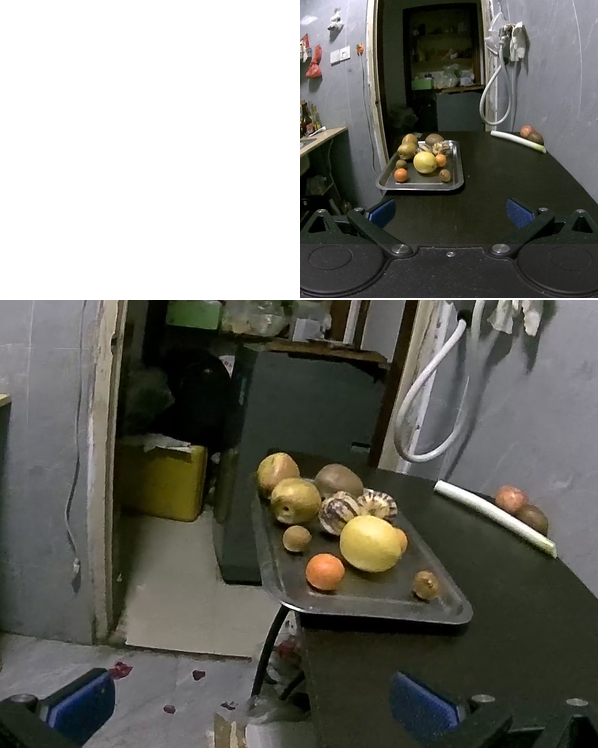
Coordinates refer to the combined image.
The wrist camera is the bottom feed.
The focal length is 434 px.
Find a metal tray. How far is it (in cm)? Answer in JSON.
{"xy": [451, 612], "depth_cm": 38.3}
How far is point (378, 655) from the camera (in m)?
0.325
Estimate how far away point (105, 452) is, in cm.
97.2
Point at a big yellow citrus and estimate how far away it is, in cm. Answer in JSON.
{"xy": [370, 544], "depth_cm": 40.4}
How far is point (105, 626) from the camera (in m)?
1.255
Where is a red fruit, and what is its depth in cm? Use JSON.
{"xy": [509, 499], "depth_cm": 66.8}
